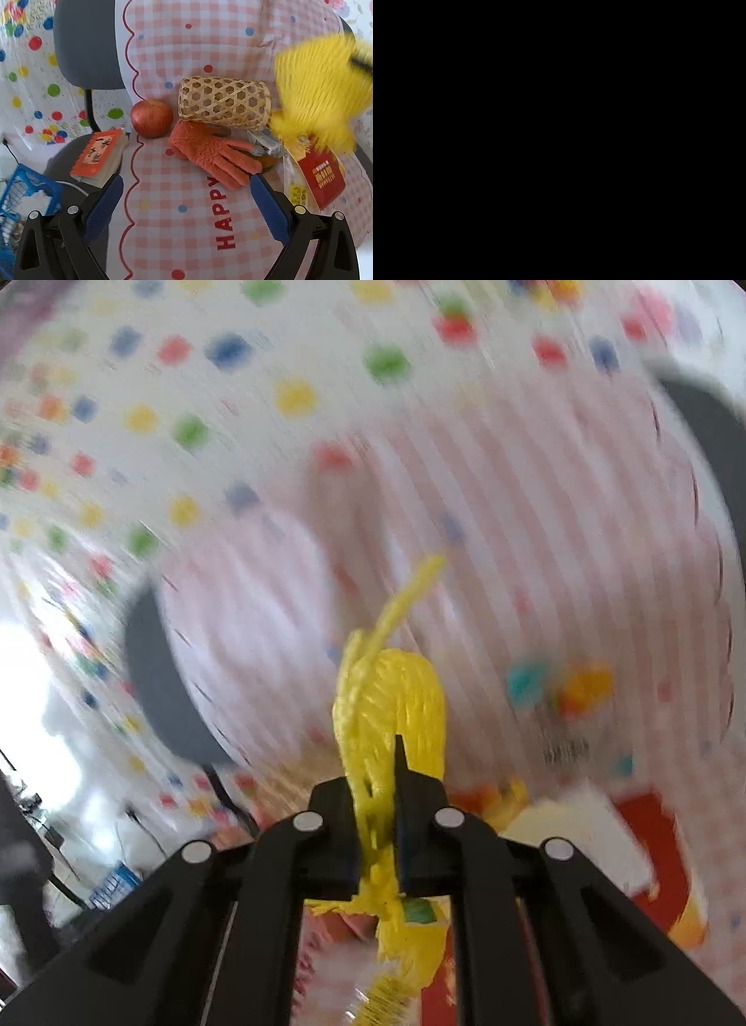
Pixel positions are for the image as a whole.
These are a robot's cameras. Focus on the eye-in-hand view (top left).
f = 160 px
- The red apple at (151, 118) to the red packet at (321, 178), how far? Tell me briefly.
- 0.293 m or so.
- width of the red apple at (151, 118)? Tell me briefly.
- I'd say 0.078 m.
